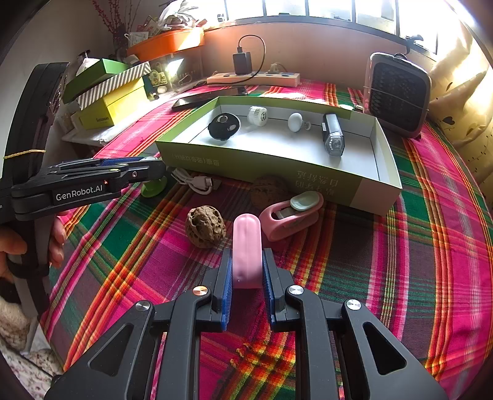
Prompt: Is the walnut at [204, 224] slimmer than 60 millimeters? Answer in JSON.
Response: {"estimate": true}

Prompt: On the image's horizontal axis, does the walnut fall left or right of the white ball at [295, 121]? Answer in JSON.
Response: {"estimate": "left"}

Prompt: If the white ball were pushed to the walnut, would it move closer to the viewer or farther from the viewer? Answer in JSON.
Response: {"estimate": "closer"}

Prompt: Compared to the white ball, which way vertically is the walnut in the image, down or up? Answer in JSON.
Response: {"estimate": "down"}

